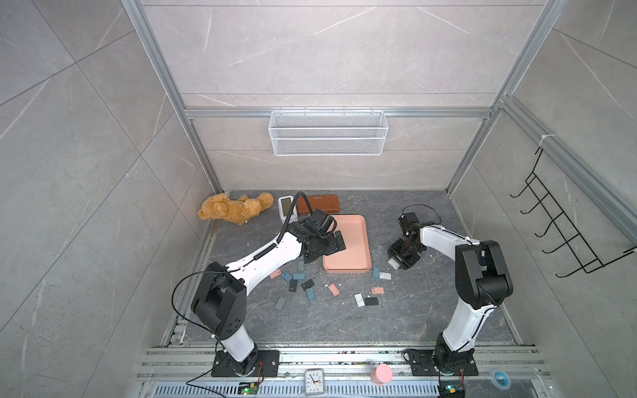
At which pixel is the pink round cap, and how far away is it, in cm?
(382, 373), 65.5 cm
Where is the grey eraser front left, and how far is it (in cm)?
(280, 302), 87.4 cm
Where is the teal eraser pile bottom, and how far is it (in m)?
(311, 295), 0.889 m
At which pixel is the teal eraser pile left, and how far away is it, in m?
(285, 275), 0.933 m
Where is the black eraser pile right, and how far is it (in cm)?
(308, 284), 92.1 cm
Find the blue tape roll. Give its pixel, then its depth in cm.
(500, 379), 73.1 cm
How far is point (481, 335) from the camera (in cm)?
81.3
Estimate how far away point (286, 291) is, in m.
0.908
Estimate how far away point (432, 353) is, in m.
0.767
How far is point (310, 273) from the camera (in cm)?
95.1
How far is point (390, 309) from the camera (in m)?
0.864
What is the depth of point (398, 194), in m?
1.227
